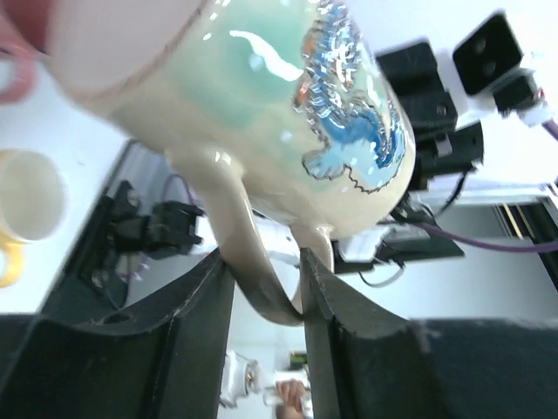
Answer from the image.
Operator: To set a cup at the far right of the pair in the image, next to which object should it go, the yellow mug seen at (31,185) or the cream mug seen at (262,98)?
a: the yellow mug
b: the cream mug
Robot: b
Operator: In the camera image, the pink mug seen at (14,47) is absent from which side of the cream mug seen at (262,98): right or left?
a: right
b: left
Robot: a
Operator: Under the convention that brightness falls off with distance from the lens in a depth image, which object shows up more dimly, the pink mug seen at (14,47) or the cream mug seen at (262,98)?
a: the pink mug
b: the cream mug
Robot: a
